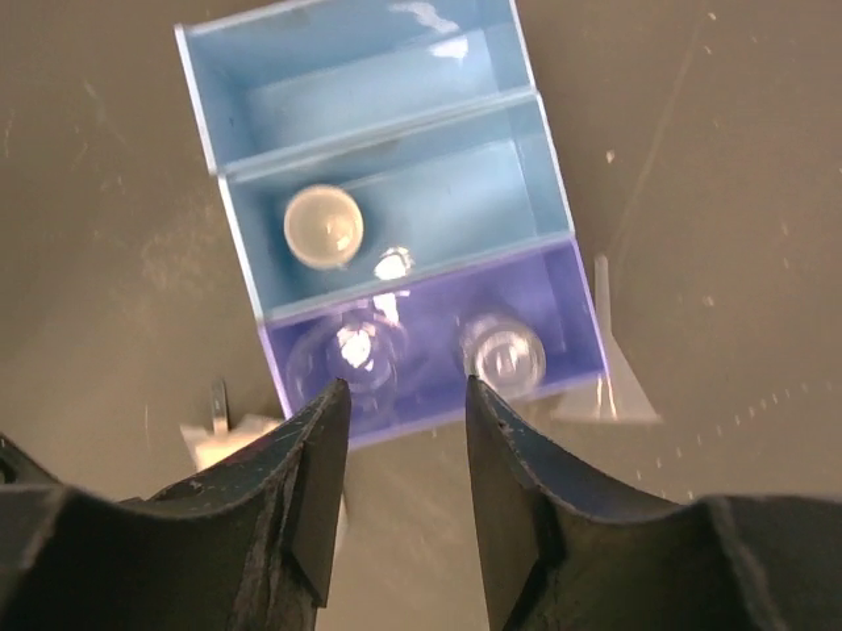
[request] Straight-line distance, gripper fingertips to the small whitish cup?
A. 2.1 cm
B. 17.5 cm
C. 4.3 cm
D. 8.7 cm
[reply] B
